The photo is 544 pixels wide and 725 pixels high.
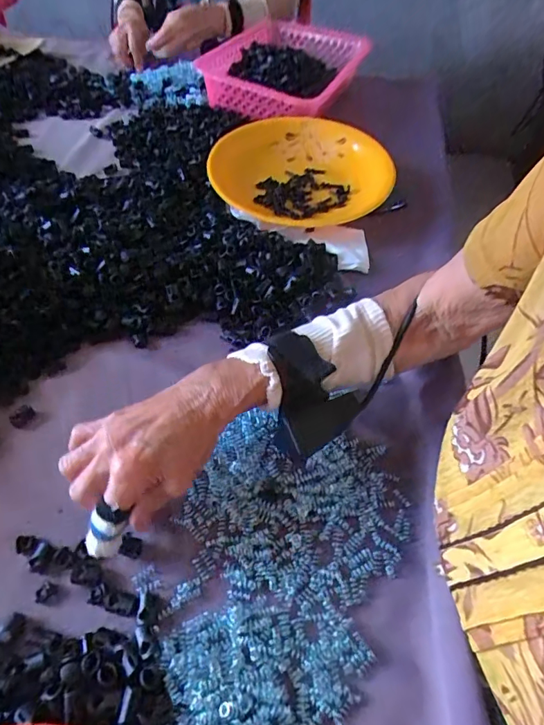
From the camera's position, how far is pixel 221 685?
289 millimetres

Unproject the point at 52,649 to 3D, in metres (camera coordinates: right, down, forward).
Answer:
(-0.140, 0.184, 0.298)

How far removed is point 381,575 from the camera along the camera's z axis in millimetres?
342

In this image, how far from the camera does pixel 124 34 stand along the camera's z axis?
3.009 ft

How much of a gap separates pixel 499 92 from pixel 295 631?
5.513 ft

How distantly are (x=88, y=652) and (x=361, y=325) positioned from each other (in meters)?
0.29

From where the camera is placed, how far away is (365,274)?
0.54 metres

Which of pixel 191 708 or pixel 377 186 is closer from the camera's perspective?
pixel 191 708

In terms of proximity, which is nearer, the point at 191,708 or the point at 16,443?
the point at 191,708

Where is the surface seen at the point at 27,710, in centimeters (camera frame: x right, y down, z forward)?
(-14.2, 20.2, 27.0)

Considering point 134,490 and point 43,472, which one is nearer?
point 134,490

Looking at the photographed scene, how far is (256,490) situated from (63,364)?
0.22m

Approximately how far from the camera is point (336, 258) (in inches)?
21.66

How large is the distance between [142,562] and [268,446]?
132 mm

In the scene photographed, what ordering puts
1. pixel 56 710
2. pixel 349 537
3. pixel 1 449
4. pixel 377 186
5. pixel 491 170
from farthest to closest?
pixel 491 170
pixel 377 186
pixel 1 449
pixel 349 537
pixel 56 710

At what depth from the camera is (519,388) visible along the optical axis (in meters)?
0.26

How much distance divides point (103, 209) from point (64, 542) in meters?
0.37

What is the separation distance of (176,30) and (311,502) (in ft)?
2.98

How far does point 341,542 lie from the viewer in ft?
1.16

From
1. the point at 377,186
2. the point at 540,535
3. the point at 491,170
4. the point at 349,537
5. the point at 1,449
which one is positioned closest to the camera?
the point at 540,535

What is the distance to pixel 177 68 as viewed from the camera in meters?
0.83

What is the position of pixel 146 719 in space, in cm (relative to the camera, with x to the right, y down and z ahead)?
(-7.4, 20.9, 27.2)

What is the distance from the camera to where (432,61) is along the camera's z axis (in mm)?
1390
